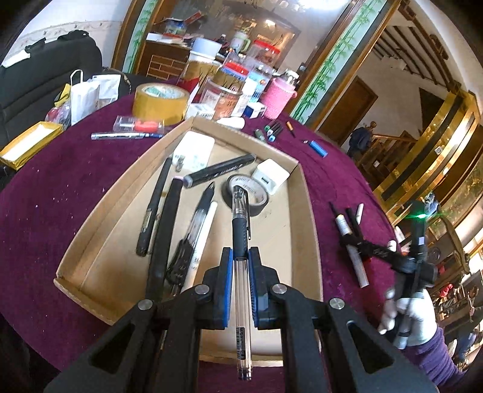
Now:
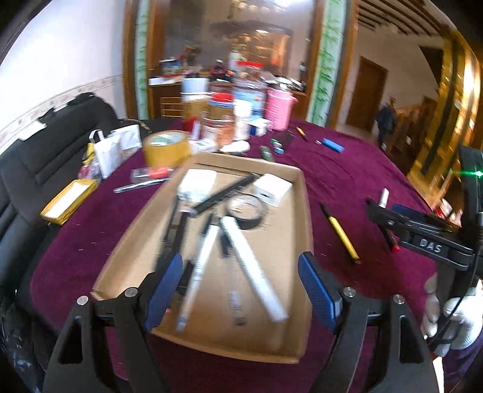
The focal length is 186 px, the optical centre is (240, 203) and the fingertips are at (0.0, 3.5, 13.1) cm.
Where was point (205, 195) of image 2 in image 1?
[202, 165]
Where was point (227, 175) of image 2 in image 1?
[223, 149]
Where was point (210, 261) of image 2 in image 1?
[208, 245]
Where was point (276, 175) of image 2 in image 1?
[277, 162]
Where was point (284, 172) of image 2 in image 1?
[283, 161]
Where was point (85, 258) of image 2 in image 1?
[42, 218]
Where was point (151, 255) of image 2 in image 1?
[132, 226]
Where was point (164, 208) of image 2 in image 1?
[152, 170]
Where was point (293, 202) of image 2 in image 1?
[287, 193]
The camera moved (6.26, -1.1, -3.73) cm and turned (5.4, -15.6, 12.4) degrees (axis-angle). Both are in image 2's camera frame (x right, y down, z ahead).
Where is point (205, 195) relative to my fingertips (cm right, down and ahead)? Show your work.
Same point in image 1: (202, 165)
Lens distortion: small
Without the rotation = (202, 165) rotated by (-5.4, 15.6, -12.4) degrees = (248, 187)
Disparity in x = 248 - 205 = 43 px
Pixels from centre = 248 - 240 = 8 px
Depth = (focal length × move right - pixels from centre × move ahead) / disparity = (186 × 6.26 - 8 × (-3.73)) / 43 = (1164.36 - (-29.84)) / 43 = 1194.2 / 43 = 27.8 cm
Right of the camera = (x - centre x) × depth / focal length = (205 - 240) × 27.8 / 186 = -5.2 cm
Down from the camera = (y - centre y) × depth / focal length = (195 - 203) × 27.8 / 186 = -1.2 cm
Offset = (right, down, depth) - fingertips = (-5.2, -1.2, 27.8) - (0.0, 3.5, 13.1) = (-5.2, -4.7, 14.7) cm
Is that point where the fingertips would close? no
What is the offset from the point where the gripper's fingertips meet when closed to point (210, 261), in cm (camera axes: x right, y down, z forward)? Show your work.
Same point in image 1: (208, 245)
Lens distortion: small
Without the rotation = (208, 245) rotated by (-5.4, 15.6, -12.4) degrees = (270, 264)
Disparity in x = 270 - 210 = 60 px
Pixels from centre = 270 - 240 = 30 px
Depth = (focal length × move right - pixels from centre × move ahead) / disparity = (186 × 6.26 - 30 × (-3.73)) / 60 = (1164.36 - (-111.9)) / 60 = 1276.26 / 60 = 21.3 cm
Right of the camera ≈ -3.5 cm
Down from the camera ≈ 7.0 cm
Offset = (right, down, depth) - fingertips = (-3.5, 7.0, 21.3) - (0.0, 3.5, 13.1) = (-3.5, 3.5, 8.2) cm
Is that point where the fingertips would close? no
